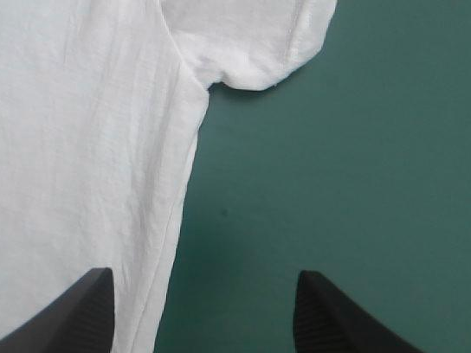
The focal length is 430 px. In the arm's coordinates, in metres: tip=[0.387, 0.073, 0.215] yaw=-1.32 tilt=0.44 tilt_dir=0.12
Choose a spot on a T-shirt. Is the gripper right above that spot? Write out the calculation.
T-shirt: at (66, 105)
Going straight down, the gripper lands at: (188, 258)
Gap right in the picture ≈ -0.072 m
Gap up in the picture ≈ 0.087 m
Picture right, in the arm's axes = (cos(yaw), sin(yaw)) = (cos(-1.32), sin(-1.32)) = (0.248, -0.969)
Picture up, in the arm's axes = (-sin(yaw), cos(yaw)) = (0.969, 0.248)
Move = gap right × picture right + gap up × picture up = -0.072 × (0.248, -0.969) + 0.087 × (0.969, 0.248) = (0.066, 0.091) m
New position = tip + move = (0.387, 0.073) + (0.066, 0.091) = (0.453, 0.164) m
Length of the move = √(0.066² + 0.091²) = 0.112 m
Lined up (within 0.02 m)? 0.112 ≥ 0.02, so no
